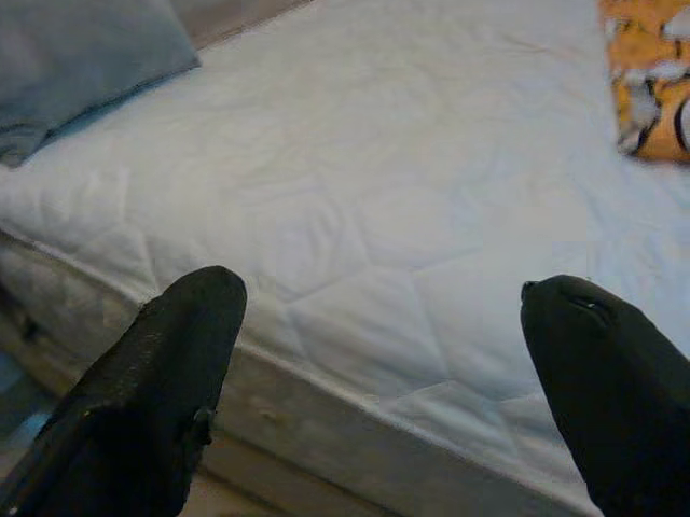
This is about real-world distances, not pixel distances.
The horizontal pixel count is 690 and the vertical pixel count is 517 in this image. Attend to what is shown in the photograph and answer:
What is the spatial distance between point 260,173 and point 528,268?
0.300 meters

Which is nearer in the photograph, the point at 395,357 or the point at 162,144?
the point at 395,357

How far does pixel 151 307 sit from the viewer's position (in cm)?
8.0

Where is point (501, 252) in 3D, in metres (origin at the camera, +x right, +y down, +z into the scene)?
(0.126, -0.007, 0.367)

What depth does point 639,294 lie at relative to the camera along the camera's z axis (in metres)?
0.321

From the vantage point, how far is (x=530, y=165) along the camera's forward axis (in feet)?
1.479

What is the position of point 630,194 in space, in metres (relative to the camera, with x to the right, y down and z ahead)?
(0.253, -0.061, 0.397)

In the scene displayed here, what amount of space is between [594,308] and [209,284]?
0.072m

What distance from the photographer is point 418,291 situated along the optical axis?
360 millimetres

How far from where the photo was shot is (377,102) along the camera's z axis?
60.9 cm

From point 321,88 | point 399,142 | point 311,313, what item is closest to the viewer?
point 311,313

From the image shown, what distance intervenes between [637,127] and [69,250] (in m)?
0.640

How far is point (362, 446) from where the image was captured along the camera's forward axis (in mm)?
425

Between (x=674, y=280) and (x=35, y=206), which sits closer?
(x=674, y=280)

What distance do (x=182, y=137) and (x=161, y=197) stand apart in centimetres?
13.1

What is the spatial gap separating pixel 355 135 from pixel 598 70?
364mm

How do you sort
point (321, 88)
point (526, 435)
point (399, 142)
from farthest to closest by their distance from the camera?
1. point (321, 88)
2. point (399, 142)
3. point (526, 435)

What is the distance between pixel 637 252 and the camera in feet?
1.137

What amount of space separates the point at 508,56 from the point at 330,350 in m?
0.577

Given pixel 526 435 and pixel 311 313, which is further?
pixel 311 313

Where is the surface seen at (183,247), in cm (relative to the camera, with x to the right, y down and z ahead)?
(-16.8, -1.5, 44.7)

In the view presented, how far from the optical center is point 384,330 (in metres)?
0.359

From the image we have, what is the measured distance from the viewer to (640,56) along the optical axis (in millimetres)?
616
